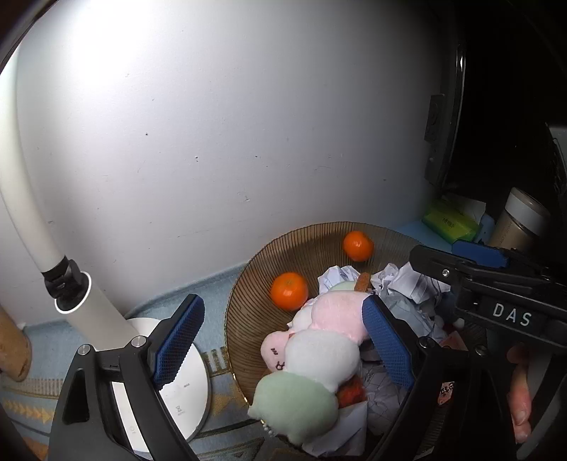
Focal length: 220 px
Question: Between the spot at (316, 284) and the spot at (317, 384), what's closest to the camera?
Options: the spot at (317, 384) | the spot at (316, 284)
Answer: the spot at (317, 384)

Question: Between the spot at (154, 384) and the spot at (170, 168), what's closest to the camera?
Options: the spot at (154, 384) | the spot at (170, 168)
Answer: the spot at (154, 384)

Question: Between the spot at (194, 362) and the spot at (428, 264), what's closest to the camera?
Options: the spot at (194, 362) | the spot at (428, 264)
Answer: the spot at (428, 264)

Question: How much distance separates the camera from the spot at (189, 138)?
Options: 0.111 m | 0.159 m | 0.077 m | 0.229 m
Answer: 0.159 m

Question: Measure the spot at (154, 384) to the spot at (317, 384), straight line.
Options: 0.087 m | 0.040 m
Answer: 0.087 m

